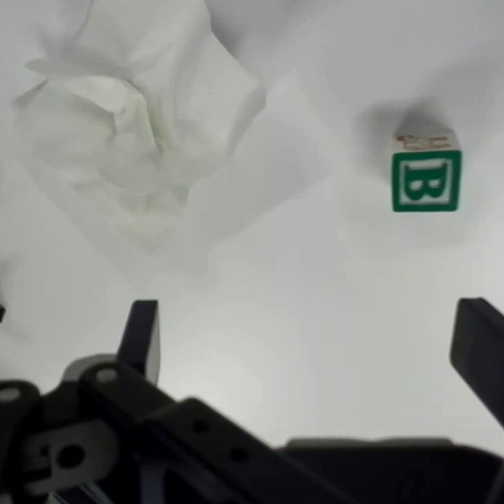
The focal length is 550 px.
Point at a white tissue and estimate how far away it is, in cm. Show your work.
Position in the image: (144, 106)
Edge pixels: (66, 47), (225, 162)
Apparent span = √((225 − 66)² + (162 − 47)²) = 196 px
Real span ≈ 11.2 cm
Distance = focal length × real span ÷ apparent span = 550 × 11.2 ÷ 196 = 31.4 cm
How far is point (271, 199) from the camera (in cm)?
32.5
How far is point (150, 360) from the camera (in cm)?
13.5
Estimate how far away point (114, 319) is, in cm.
41.0
